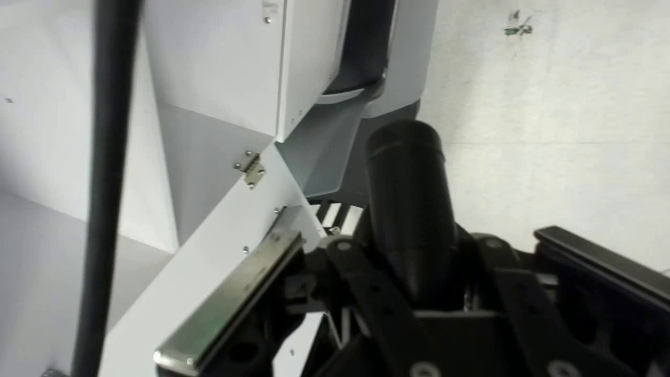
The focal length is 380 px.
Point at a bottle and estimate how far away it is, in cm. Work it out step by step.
Pixel: (405, 157)
Edge pixels: (371, 223), (452, 209)
Size in pixels = √((452 − 371)² + (223 − 209)²) = 82 px
Physical size ≈ 3.0 cm
Depth = focal length × physical size ÷ size in pixels = 380 × 3.0 ÷ 82 = 13.9 cm
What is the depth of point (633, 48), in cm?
106.0
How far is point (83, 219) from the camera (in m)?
0.397
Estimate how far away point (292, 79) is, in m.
0.526
